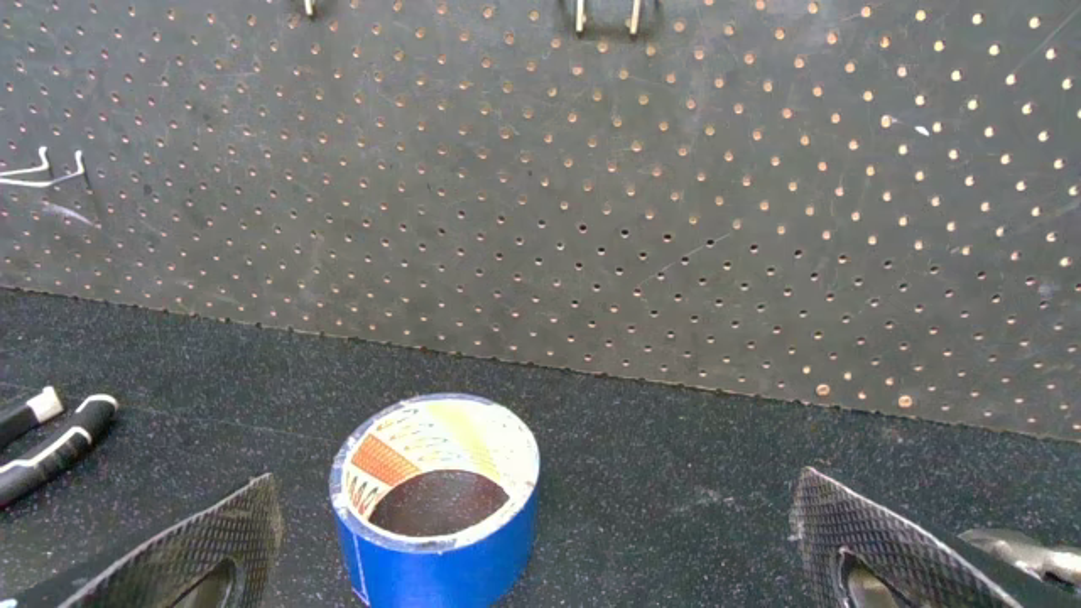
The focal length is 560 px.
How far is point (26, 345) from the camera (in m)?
0.372
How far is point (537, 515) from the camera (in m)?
0.277
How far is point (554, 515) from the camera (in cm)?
27.8
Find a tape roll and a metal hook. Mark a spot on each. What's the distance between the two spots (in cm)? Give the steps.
Tape roll: at (436, 463), depth ≈ 29.0 cm
Metal hook: at (43, 151), depth ≈ 38.4 cm
Gap across the image ≈ 35.0 cm
Depth gap = 38.4 − 29.0 = 9.4 cm
Total distance = √(gap across the image² + depth gap²) = √(35.0² + 9.4²) = 36.2 cm
